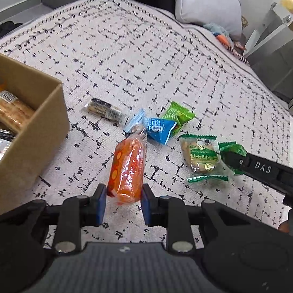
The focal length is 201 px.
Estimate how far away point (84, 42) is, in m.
0.348
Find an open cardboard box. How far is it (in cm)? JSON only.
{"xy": [27, 155], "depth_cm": 16.5}
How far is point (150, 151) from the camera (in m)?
0.279
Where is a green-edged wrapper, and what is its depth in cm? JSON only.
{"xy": [201, 156], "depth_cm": 26.6}
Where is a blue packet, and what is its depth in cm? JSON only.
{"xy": [157, 129], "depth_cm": 26.3}
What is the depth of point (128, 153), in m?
0.150
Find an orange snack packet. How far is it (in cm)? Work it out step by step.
Pixel: (127, 168)
Endpoints: (112, 162), (144, 166)
Size in the image = sqrt((144 - 112)^2 + (166 - 162)^2) = 32 px
Physical size: about 2.5 cm
Distance = focal length * physical size / size in the image = 201 * 2.5 / 32 = 15.7 cm
